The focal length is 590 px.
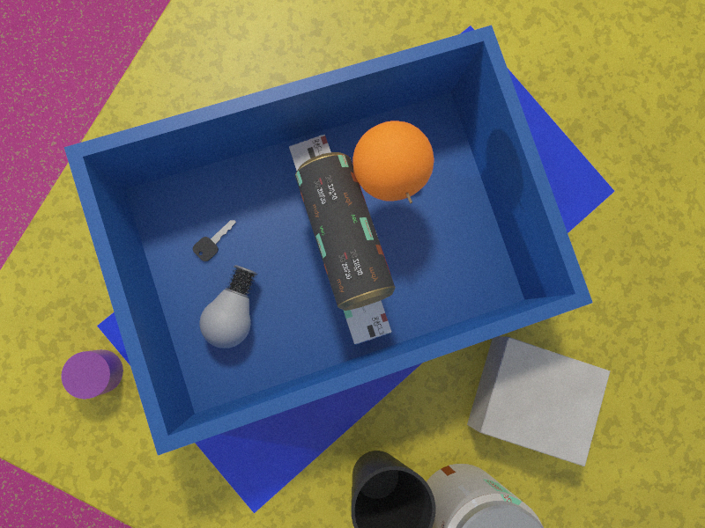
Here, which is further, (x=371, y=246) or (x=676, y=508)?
(x=676, y=508)

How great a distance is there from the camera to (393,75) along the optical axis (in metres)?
0.532

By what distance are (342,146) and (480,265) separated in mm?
192

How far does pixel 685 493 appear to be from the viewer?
24.33 inches

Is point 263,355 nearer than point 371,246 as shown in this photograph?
No

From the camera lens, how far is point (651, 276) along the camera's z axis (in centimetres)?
63.9

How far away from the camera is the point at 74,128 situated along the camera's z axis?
145.9 centimetres

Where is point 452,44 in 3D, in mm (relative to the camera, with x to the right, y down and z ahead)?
(88, -193, 519)

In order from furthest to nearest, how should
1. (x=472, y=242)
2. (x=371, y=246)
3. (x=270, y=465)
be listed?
(x=472, y=242) → (x=270, y=465) → (x=371, y=246)

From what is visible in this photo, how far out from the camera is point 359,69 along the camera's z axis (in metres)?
0.509

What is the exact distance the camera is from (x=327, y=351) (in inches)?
23.55

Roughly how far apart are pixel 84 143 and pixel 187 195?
13.3 centimetres

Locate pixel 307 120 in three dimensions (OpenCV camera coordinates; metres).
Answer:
(-0.043, -0.140, 0.574)

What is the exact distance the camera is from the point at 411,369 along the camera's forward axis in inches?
23.89

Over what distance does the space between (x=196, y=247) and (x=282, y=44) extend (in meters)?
0.236

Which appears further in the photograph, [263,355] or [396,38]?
[396,38]

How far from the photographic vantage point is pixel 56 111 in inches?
57.45

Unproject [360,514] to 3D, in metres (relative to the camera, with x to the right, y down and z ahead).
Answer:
(0.007, 0.222, 0.521)

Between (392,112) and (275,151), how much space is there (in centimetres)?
13.2

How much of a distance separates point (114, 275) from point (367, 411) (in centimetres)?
27.9

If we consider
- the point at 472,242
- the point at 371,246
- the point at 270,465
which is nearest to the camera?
the point at 371,246

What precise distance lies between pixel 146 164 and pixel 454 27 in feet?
1.184

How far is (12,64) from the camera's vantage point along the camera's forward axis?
4.796 feet
